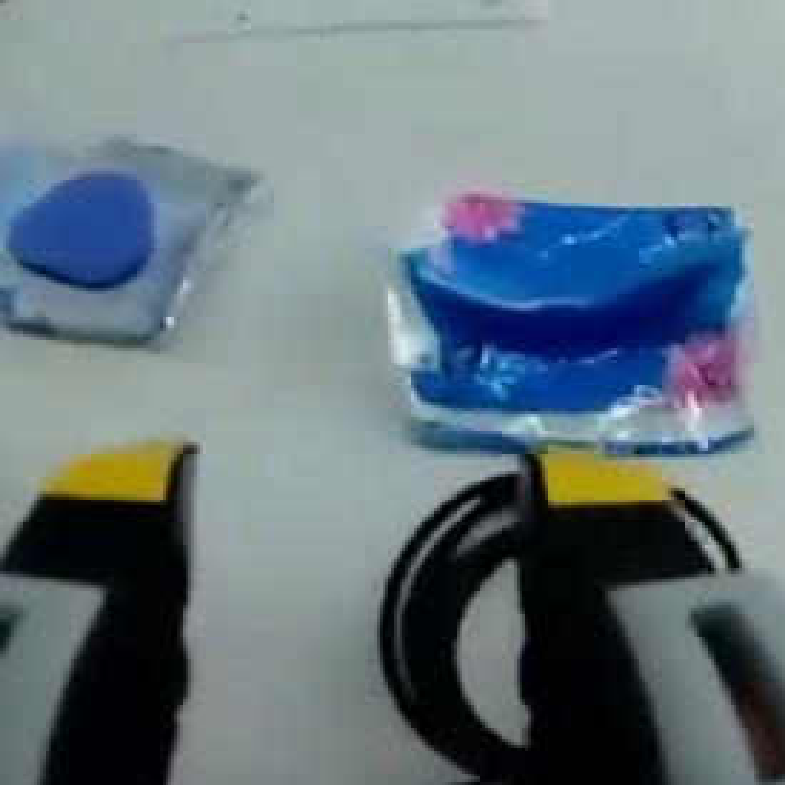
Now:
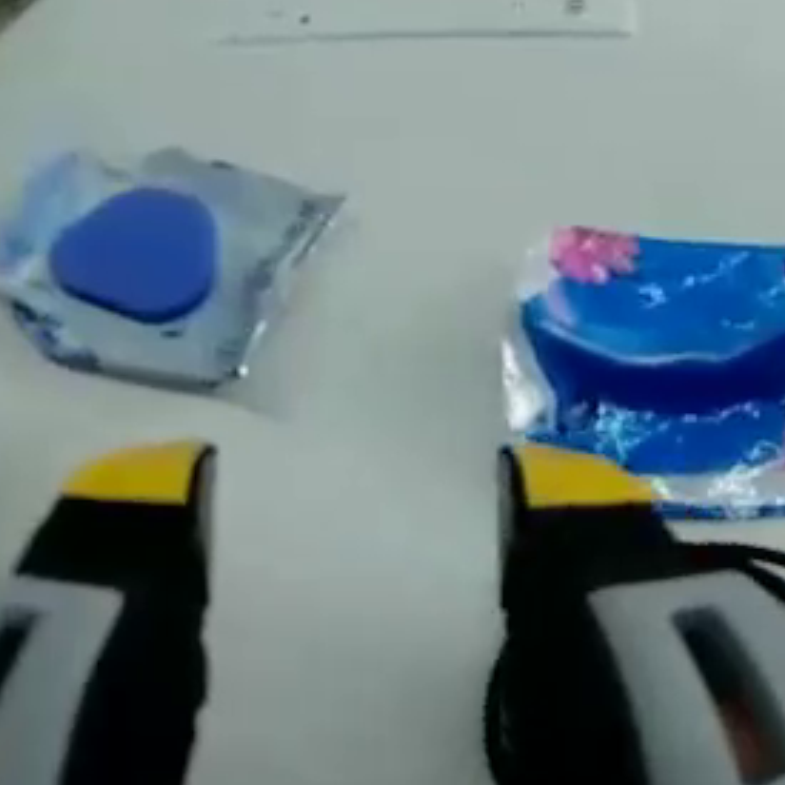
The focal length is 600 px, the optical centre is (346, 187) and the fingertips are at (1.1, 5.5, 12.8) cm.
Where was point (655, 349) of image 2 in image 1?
[529, 295]
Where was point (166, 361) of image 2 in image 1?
[106, 321]
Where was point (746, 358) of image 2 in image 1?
[616, 303]
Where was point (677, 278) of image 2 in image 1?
[560, 236]
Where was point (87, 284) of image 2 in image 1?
[40, 258]
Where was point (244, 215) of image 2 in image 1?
[178, 193]
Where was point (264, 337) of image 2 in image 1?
[189, 295]
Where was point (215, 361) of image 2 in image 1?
[147, 318]
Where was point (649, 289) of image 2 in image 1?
[533, 246]
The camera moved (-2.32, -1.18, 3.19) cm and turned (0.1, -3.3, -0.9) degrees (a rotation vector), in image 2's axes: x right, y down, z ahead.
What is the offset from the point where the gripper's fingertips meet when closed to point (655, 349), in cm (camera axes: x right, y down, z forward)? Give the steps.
In image 1: (529, 295)
Lens distortion: too large to triangulate
Depth ≈ 16.8 cm
Right of the camera ≈ 9.8 cm
Down from the camera ≈ 5.2 cm
From the fingertips = (right, down, depth) - fingertips = (9.8, 5.2, 16.8) - (1.1, 5.5, 12.8) = (8.7, -0.3, 4.0) cm
Between the fingers? no
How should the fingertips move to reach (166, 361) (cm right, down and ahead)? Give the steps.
In image 1: (106, 321)
Lens distortion: large, but it mostly cancels out here
Without the rotation = (106, 321) rotated by (-0.1, 3.3, 0.9) degrees = (143, 316)
Parallax in y = 316 - 361 = -45 px
Pixels from centre = 316 - 187 = 129 px
Depth = (focal length × move down - pixels from centre × move ahead) / parallax = (600 × (-1.18) - 129 × 3.19) / (-45) = (-708 - 411.51) / (-45) = -1119.51 / (-45) = 24.9 cm
Right of the camera ≈ -8.0 cm
Down from the camera ≈ 7.7 cm
From the fingertips = (right, down, depth) - fingertips = (-8.0, 7.7, 24.9) - (1.1, 5.5, 12.8) = (-9.1, 2.2, 12.1) cm
Between the fingers? no
